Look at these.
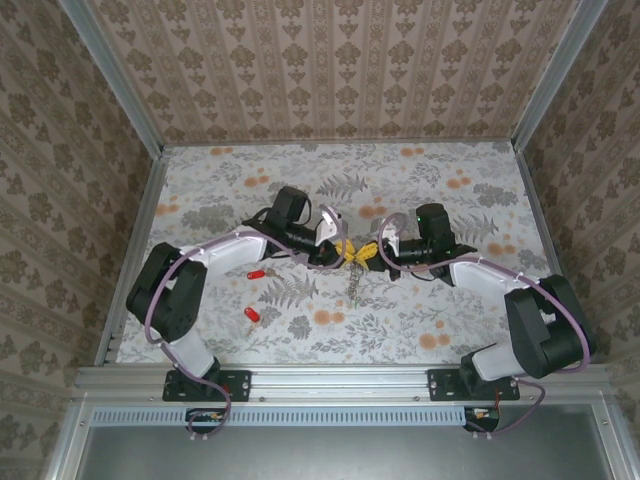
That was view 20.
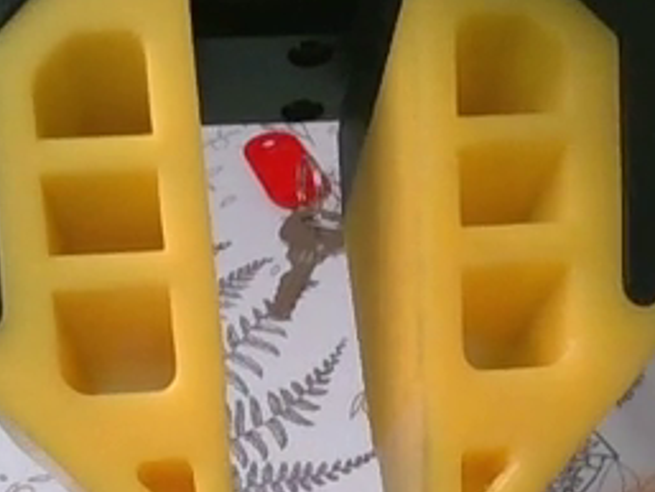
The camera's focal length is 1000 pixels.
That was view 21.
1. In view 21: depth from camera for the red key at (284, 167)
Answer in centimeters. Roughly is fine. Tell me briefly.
It's 38 centimeters away.
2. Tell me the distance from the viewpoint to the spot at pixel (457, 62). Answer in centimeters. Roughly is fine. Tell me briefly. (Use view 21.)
Roughly 10 centimeters.
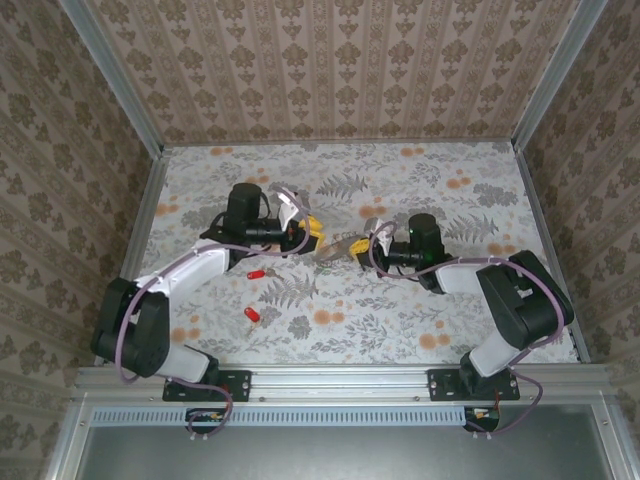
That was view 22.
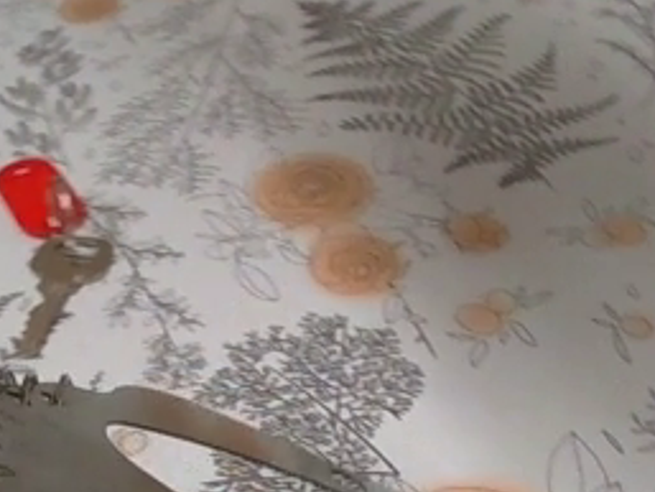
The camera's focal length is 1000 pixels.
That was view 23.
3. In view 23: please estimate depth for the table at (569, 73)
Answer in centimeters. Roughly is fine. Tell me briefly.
It's about 39 centimeters away.
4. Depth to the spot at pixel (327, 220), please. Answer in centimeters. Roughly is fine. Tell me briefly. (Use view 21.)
It's 35 centimeters away.
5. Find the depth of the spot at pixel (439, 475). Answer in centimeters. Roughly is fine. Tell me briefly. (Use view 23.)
About 24 centimeters.
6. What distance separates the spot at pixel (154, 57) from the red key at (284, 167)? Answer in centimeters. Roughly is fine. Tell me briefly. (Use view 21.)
approx 28 centimeters
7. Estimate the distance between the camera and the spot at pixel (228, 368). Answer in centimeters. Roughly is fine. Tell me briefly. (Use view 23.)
It's about 27 centimeters away.
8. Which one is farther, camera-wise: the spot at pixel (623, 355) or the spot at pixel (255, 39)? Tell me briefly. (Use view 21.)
The spot at pixel (255, 39), by depth.
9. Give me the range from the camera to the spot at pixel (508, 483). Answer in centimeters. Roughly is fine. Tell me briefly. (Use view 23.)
About 24 centimeters.
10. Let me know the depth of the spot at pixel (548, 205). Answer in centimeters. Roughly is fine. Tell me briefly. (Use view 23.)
Somewhere near 33 centimeters.
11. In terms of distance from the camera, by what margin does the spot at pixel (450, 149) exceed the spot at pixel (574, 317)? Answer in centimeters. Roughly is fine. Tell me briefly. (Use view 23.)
7 centimeters farther.
